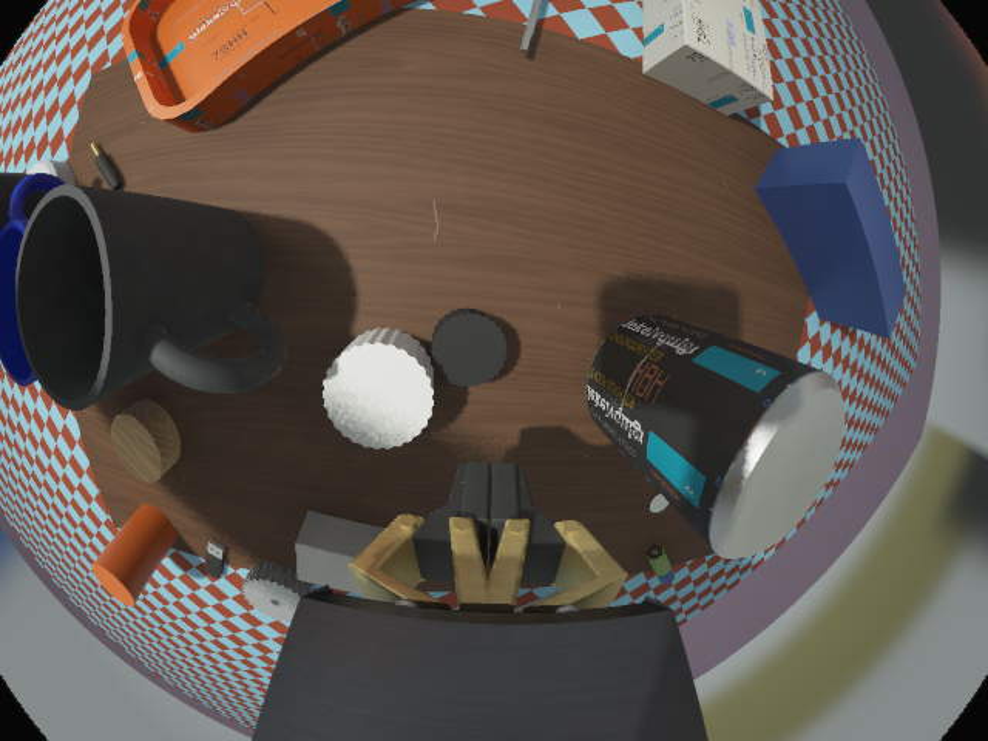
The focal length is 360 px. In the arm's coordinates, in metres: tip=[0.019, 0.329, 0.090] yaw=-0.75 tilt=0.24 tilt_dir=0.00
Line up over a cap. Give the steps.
Cap: pixel (468, 348)
Where the gripper would land: (471, 419)
Error right in the image ~ -0.004 m
Error up in the image ~ 0.041 m
Image right, in the arm's axes = (cos(yaw), sin(yaw)) = (cos(-0.75), sin(-0.75)) = (0.732, -0.682)
Image up, in the arm's axes = (-sin(yaw), cos(yaw)) = (0.682, 0.732)
Move = error right * image right + error up * image up = -0.004 * (0.732, -0.682) + 0.041 * (0.682, 0.732) = (0.025, 0.033) m
Target = tip + move = (0.019, 0.329) + (0.025, 0.033) = (0.044, 0.362) m
Distance to move = sqrt(0.025**2 + 0.033**2) = 0.041 m
Lined up before moving (within 0.02 m)? 0.041 >= 0.02, so no
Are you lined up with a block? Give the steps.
Block: pixel (331, 550)
Where the gripper would land: (471, 419)
Error right in the image ~ -0.078 m
Error up in the image ~ -0.063 m
Image right, in the arm's axes = (cos(yaw), sin(yaw)) = (cos(-0.75), sin(-0.75)) = (0.732, -0.682)
Image up, in the arm's axes = (-sin(yaw), cos(yaw)) = (0.682, 0.732)
Move = error right * image right + error up * image up = -0.078 * (0.732, -0.682) + (-0.063) * (0.682, 0.732) = (-0.100, 0.007) m
Target = tip + move = (0.019, 0.329) + (-0.100, 0.007) = (-0.081, 0.336) m
Distance to move = sqrt((-0.100)**2 + 0.007**2) = 0.100 m
Lined up (within 0.02 m)? 0.100 >= 0.02, so no
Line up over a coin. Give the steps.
Coin: pixel (658, 504)
Where the gripper would land: (471, 419)
Error right in the image ~ 0.130 m
Error up in the image ~ -0.074 m
Image right, in the arm's axes = (cos(yaw), sin(yaw)) = (cos(-0.75), sin(-0.75)) = (0.732, -0.682)
Image up, in the arm's axes = (-sin(yaw), cos(yaw)) = (0.682, 0.732)
Move = error right * image right + error up * image up = 0.130 * (0.732, -0.682) + (-0.074) * (0.682, 0.732) = (0.045, -0.143) m
Target = tip + move = (0.019, 0.329) + (0.045, -0.143) = (0.064, 0.186) m
Distance to move = sqrt(0.045**2 + (-0.143)**2) = 0.150 m
Lined up before moving (within 0.02 m)? 0.150 >= 0.02, so no
